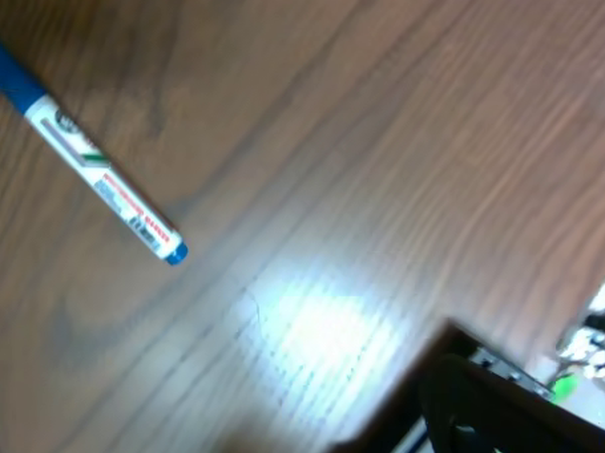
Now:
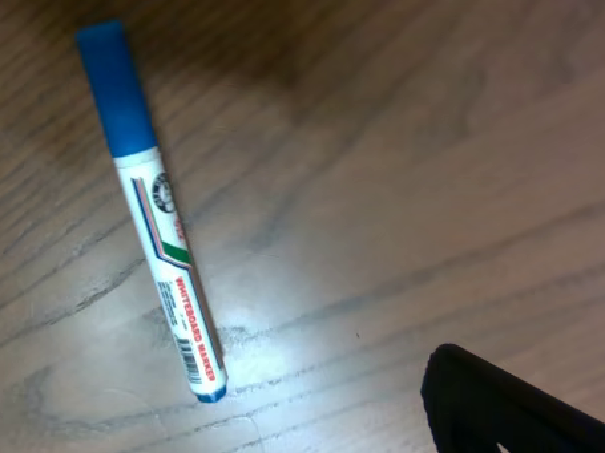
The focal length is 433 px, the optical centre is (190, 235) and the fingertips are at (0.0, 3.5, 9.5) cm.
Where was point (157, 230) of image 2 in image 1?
[73, 148]
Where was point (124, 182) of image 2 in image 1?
[37, 126]
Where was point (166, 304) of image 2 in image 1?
[107, 198]
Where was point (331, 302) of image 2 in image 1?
[232, 147]
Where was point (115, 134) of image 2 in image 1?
[16, 98]
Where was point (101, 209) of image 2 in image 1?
[39, 159]
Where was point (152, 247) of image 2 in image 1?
[75, 161]
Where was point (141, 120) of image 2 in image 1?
[27, 80]
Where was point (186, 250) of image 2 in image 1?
[102, 154]
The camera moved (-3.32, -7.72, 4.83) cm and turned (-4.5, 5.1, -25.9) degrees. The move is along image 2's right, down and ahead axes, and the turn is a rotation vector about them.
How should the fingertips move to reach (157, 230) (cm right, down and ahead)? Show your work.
Match in image 1: (73, 148)
Lens distortion: small
Corrected for the turn = (73, 148) rotated by (4.5, -5.1, 25.9) degrees = (89, 57)
Parallax in y = 57 - 230 = -173 px
Pixels from centre = 57 - 235 = -178 px
Depth = (focal length * move down - pixels from centre * move ahead) / parallax = (433 * (-7.72) - (-178) * 4.83) / (-173) = (-3342.76 - (-859.74)) / (-173) = -2483.02 / (-173) = 14.4 cm
Right of the camera = (x - centre x) * depth / focal length = (157 - 190) * 14.4 / 433 = -1.1 cm
Down from the camera = (y - centre y) * depth / focal length = (230 - 235) * 14.4 / 433 = -0.2 cm
Offset = (right, down, depth) - fingertips = (-1.1, -0.2, 14.4) - (0.0, 3.5, 9.5) = (-1.1, -3.7, 4.9) cm
Between the fingers? no
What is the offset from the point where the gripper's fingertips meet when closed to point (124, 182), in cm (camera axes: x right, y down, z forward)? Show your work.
Match in image 1: (37, 126)
Lens distortion: small
Corrected for the turn = (37, 126) rotated by (4.5, -5.1, 25.9) degrees = (64, 17)
Parallax in y = 17 - 182 = -165 px
Pixels from centre = 17 - 235 = -218 px
Depth = (focal length * move down - pixels from centre * move ahead) / parallax = (433 * (-7.72) - (-218) * 4.83) / (-165) = (-3342.76 - (-1052.94)) / (-165) = -2289.82 / (-165) = 13.9 cm
Right of the camera = (x - centre x) * depth / focal length = (124 - 190) * 13.9 / 433 = -2.1 cm
Down from the camera = (y - centre y) * depth / focal length = (182 - 235) * 13.9 / 433 = -1.7 cm
Offset = (right, down, depth) - fingertips = (-2.1, -1.7, 13.9) - (0.0, 3.5, 9.5) = (-2.1, -5.2, 4.4) cm
Between the fingers? no
